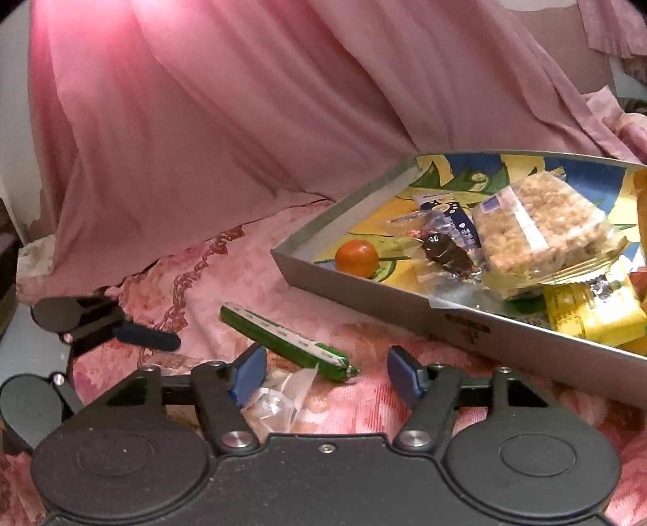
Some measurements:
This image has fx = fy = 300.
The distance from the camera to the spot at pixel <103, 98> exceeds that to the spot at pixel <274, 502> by 37 centimetres.
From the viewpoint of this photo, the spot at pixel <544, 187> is 15 centimetres away.
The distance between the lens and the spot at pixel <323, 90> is 42 centimetres.
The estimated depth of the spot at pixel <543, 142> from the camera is 32 centimetres.
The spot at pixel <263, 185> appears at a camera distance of 52 centimetres.
